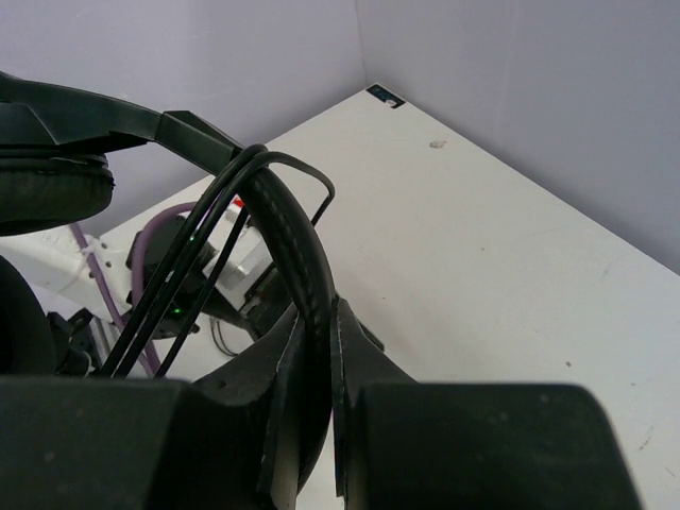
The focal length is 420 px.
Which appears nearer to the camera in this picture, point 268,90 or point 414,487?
point 414,487

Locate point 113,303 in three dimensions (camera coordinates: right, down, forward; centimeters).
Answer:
(-22.2, 4.1, 40.5)

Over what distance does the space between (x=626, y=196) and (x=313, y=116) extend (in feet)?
2.177

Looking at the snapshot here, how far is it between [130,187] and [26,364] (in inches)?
30.63

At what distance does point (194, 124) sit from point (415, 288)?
0.547m

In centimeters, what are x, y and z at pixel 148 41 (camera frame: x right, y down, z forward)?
(-32.6, -37.2, 69.8)

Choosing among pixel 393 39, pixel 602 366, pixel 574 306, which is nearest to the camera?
pixel 602 366

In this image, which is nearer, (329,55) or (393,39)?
(393,39)

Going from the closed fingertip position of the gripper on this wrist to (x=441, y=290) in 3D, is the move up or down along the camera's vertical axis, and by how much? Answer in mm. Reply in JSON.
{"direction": "down", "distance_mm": 28}

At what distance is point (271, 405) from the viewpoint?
0.073 metres

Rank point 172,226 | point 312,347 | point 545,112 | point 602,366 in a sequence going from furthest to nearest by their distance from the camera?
point 545,112 → point 602,366 → point 172,226 → point 312,347

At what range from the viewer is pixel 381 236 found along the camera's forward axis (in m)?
0.711

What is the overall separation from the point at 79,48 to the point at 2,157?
693mm

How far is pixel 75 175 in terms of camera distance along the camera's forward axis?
0.129 metres

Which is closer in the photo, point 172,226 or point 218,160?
point 218,160

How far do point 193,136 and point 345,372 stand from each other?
0.081m

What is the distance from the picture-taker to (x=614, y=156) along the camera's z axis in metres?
0.581

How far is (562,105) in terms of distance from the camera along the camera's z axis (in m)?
0.609

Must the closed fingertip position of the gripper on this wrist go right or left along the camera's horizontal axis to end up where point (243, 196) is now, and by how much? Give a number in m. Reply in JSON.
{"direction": "left", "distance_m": 0.022}

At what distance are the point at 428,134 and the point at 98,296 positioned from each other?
67.2 cm

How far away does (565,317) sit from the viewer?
572 millimetres

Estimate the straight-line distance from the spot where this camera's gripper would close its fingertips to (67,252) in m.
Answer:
0.334

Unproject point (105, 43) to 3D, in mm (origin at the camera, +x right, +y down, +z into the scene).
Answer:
(-380, -353, 666)

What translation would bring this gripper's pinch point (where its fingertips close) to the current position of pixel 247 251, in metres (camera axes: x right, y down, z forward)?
(-0.068, -0.025, 0.184)

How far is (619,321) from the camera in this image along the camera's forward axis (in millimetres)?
555

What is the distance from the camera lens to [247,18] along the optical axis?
0.762 m

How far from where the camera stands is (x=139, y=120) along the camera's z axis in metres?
0.125
